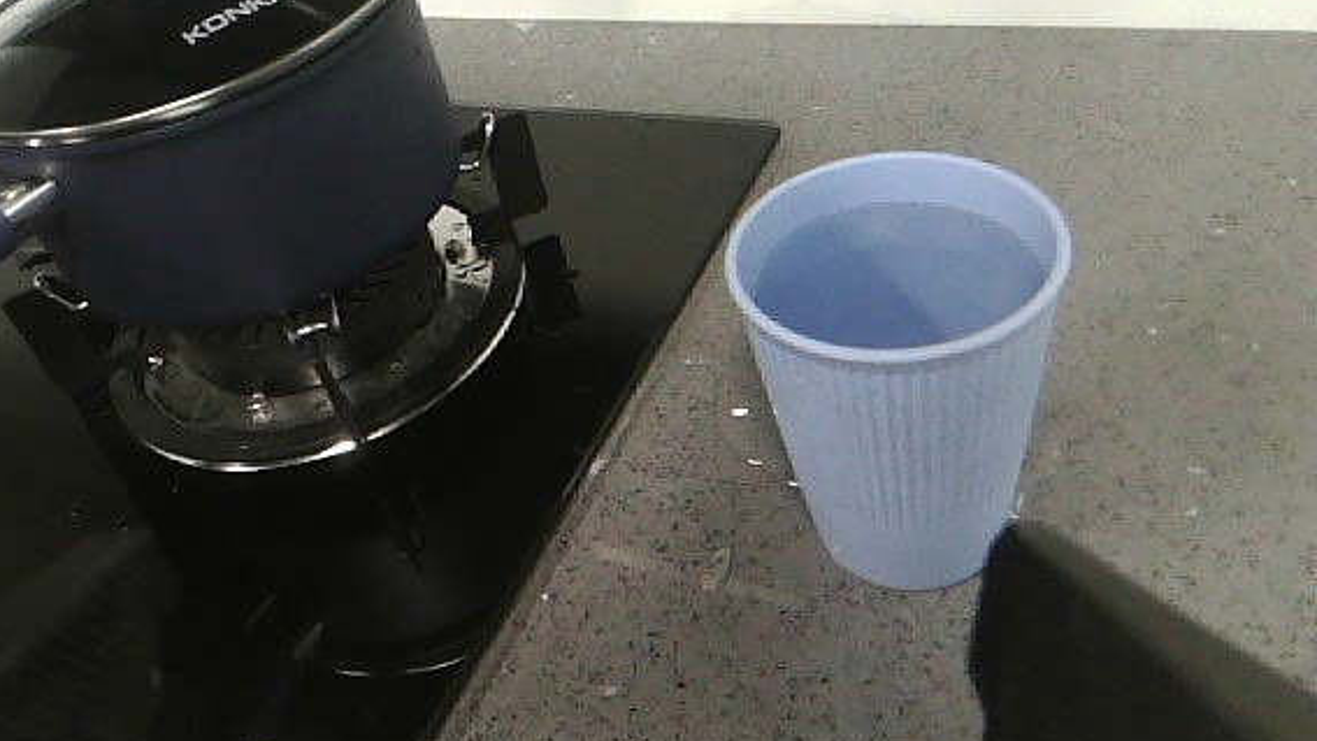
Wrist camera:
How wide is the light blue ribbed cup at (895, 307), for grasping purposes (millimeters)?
Approximately 74 mm
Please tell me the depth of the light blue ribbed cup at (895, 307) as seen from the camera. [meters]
Approximately 0.335 m
